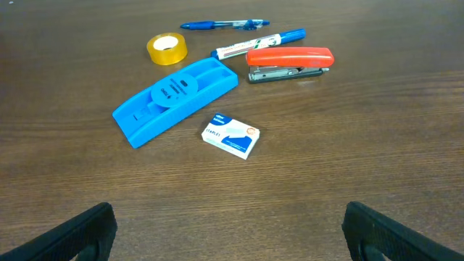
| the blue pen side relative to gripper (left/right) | Left |
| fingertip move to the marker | 1.4 inches right, 1.5 inches up, 10.8 inches forward |
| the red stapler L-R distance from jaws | 2.7 inches right |
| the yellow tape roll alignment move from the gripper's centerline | 3.5 inches left, 1.2 inches up |
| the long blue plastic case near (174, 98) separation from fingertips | 7.4 inches |
